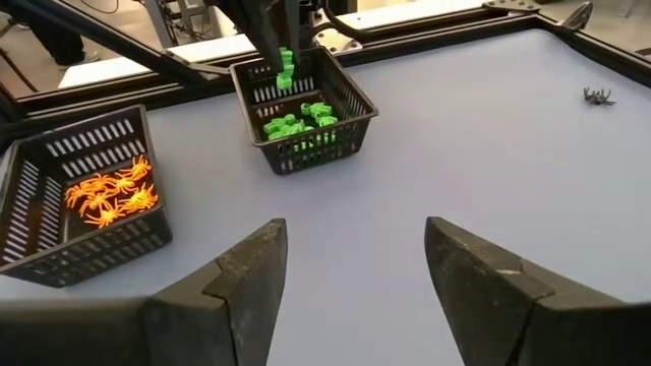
- the black spider at (x=595, y=98) side relative to gripper (left/right): right
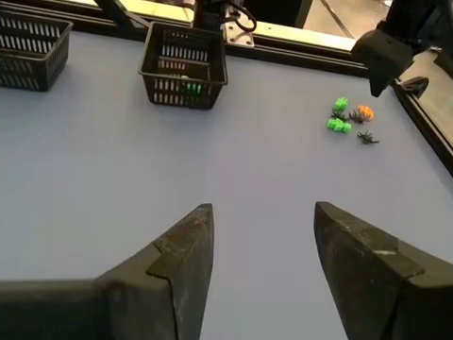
- the tiny black spider at (x=364, y=136) side relative to gripper (left/right): right
